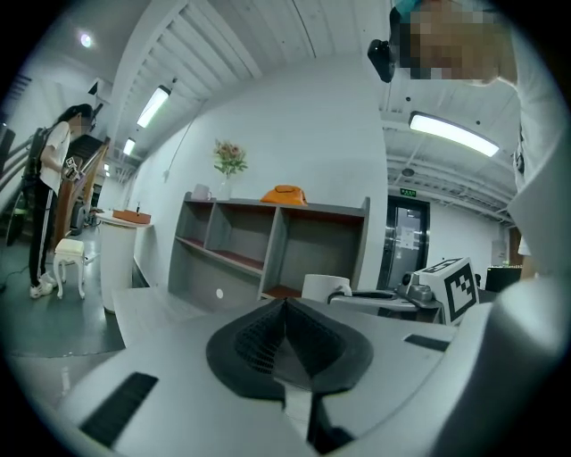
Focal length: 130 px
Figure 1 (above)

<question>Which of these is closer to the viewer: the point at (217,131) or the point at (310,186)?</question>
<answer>point at (310,186)</answer>
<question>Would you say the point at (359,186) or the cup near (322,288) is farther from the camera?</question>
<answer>point at (359,186)</answer>
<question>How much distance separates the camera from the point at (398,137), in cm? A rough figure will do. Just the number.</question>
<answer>138</answer>
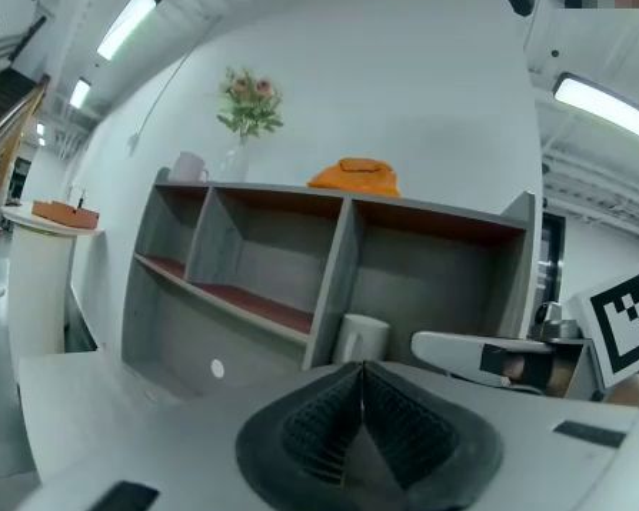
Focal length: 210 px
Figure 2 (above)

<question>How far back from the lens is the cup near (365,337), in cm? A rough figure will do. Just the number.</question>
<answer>31</answer>
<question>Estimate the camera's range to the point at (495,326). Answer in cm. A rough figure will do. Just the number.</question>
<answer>24</answer>
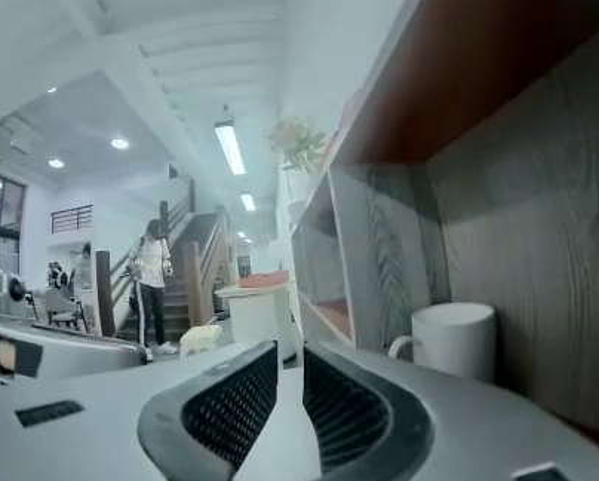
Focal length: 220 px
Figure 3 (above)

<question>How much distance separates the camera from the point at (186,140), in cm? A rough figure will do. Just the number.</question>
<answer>253</answer>
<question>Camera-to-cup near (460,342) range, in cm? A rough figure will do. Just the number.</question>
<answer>16</answer>
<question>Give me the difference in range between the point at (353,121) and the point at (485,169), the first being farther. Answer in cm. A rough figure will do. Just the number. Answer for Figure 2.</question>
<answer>14</answer>
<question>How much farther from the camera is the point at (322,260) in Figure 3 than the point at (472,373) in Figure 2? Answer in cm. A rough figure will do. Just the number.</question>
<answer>44</answer>
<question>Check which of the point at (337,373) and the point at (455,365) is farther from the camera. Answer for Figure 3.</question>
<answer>point at (455,365)</answer>
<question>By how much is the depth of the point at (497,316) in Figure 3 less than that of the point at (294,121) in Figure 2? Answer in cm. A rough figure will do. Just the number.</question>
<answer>38</answer>
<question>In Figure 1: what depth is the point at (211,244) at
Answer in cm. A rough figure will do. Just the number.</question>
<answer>55</answer>
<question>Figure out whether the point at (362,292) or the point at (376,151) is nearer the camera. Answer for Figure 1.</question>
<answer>point at (362,292)</answer>
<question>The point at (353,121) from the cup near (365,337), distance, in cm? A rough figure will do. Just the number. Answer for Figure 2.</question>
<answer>49</answer>
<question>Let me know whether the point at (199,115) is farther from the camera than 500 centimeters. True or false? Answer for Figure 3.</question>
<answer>false</answer>
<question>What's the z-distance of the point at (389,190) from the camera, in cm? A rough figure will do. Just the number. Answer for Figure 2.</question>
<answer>30</answer>
